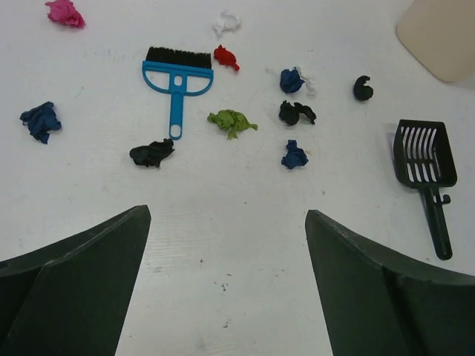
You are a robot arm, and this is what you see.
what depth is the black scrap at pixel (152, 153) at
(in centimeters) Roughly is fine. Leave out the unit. 38
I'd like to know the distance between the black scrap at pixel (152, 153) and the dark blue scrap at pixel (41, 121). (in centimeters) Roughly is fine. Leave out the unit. 14
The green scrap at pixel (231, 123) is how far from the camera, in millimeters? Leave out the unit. 411
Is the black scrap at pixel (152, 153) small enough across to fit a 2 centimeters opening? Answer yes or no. no
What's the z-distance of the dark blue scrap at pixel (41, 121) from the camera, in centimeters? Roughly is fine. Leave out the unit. 36
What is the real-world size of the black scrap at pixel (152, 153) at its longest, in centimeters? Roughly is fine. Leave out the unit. 6
